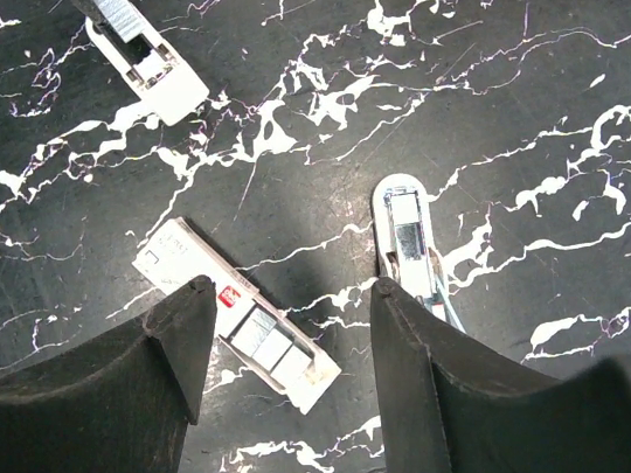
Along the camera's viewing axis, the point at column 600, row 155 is 26.3cm out.
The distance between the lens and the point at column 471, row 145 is 26.2cm.
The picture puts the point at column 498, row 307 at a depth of 26.1cm.
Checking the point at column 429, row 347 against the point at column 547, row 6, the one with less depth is the point at column 429, row 347.
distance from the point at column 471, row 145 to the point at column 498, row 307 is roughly 8.5cm
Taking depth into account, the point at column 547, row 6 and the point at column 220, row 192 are 19.8cm apart.
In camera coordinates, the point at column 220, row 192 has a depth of 25.9cm.
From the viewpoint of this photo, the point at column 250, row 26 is 26.0cm away.
